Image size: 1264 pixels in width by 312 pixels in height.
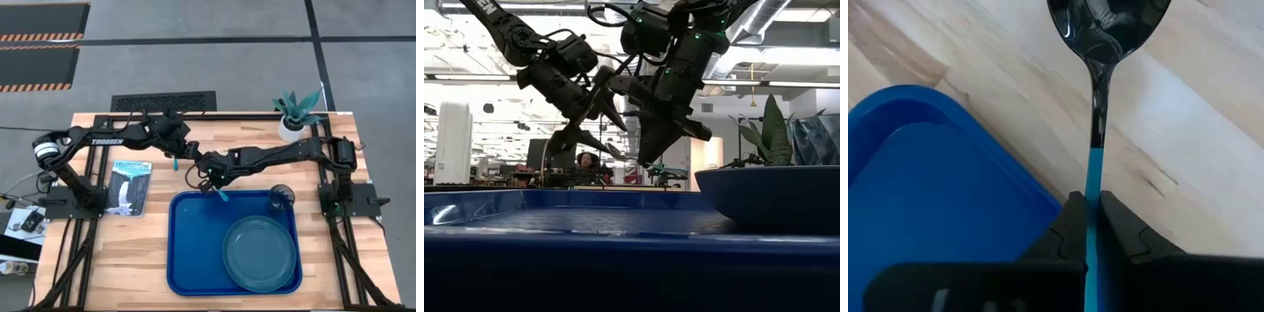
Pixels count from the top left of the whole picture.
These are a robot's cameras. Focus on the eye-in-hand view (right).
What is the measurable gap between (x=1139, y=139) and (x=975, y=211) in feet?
0.40

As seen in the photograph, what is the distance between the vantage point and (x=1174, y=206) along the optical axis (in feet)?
0.54

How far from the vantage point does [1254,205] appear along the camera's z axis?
0.508 ft

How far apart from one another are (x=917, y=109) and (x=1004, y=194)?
0.287 ft

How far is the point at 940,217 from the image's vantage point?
20.6 cm

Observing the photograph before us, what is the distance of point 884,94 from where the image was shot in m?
0.19

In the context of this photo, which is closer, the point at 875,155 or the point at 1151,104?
the point at 1151,104

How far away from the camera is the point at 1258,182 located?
0.15 meters

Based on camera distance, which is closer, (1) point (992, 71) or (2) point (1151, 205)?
(2) point (1151, 205)

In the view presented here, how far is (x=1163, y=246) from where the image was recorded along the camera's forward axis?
0.212 feet

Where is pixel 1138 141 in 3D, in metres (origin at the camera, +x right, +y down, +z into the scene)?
(0.051, -0.009, 0.172)

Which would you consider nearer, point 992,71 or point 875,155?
point 992,71

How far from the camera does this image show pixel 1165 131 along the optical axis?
0.552 ft

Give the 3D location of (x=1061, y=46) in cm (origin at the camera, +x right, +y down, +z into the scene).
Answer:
(0.4, -7.2, 18.7)

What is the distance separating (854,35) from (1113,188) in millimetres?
241

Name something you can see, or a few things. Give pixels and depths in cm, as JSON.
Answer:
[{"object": "spoon", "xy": [1105, 35], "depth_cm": 8.5}]

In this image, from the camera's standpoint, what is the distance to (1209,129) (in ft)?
0.53

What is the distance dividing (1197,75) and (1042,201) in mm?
119
